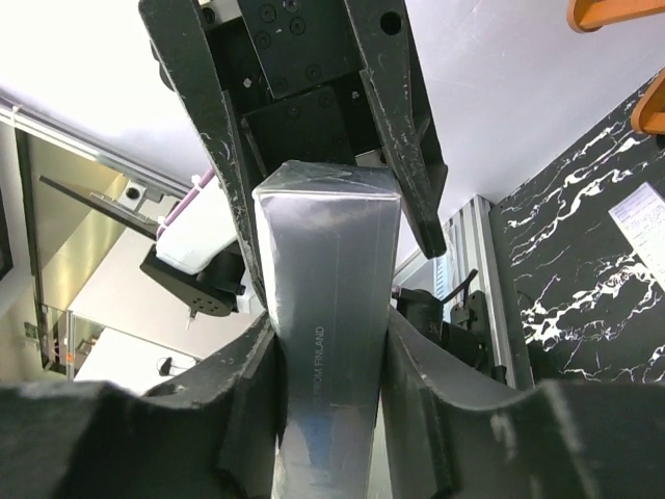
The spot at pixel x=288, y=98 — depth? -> Maybe 170 millimeters.
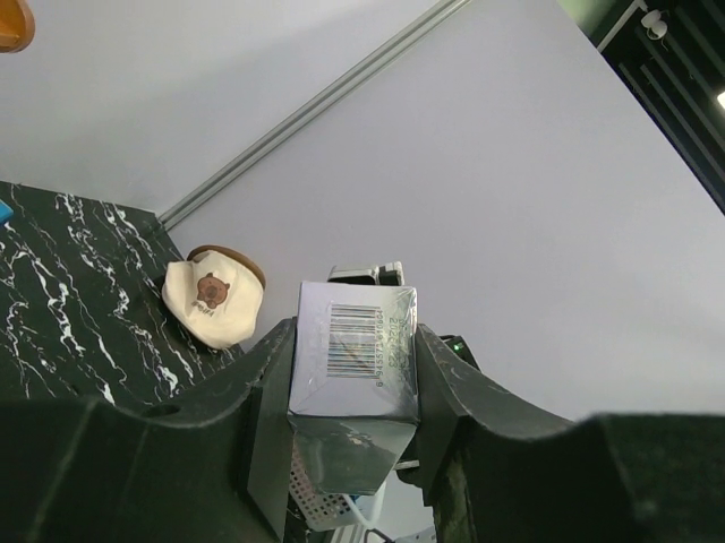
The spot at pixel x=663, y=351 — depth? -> Maybe 860 millimeters.
